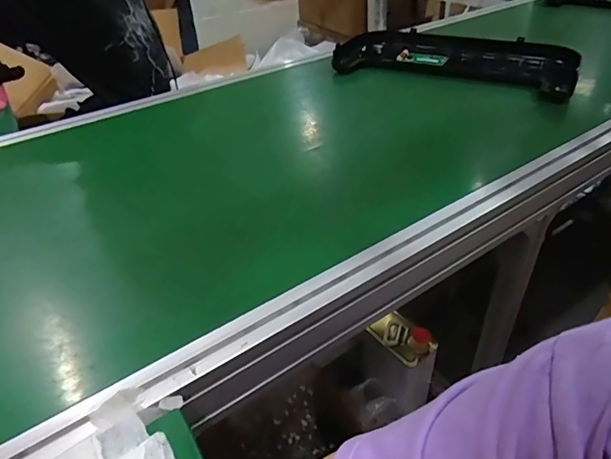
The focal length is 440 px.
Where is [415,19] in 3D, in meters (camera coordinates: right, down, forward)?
(0.505, -0.962, 1.975)

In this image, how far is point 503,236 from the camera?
59.5 centimetres

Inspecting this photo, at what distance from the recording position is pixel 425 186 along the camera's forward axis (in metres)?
1.030

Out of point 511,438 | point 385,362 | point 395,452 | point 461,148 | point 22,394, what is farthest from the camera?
point 385,362

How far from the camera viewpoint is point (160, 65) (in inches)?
45.23

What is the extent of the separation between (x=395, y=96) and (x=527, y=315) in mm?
1322

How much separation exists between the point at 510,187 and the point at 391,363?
70.2 centimetres

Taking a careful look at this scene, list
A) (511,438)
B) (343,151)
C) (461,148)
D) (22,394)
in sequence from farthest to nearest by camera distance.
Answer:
1. (343,151)
2. (461,148)
3. (22,394)
4. (511,438)

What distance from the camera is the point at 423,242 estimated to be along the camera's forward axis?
0.514 m

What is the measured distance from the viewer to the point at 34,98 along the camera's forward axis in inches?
69.04

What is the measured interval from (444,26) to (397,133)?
0.508m

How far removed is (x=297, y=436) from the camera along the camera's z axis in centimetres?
96.2

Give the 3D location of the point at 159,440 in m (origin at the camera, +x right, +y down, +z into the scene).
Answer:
(-0.113, 0.165, 0.348)

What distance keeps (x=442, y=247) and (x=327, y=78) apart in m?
0.577

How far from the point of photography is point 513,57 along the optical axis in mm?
914

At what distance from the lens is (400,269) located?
487 millimetres

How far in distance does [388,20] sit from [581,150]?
5.442 feet

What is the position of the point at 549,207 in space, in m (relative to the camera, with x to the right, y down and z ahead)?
(0.372, -0.033, 0.643)

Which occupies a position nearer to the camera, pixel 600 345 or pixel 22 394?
pixel 600 345

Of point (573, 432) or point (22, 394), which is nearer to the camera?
point (573, 432)

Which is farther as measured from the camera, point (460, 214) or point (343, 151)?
point (343, 151)

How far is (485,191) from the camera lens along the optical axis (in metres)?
0.575

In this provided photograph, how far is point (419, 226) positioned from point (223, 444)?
689mm
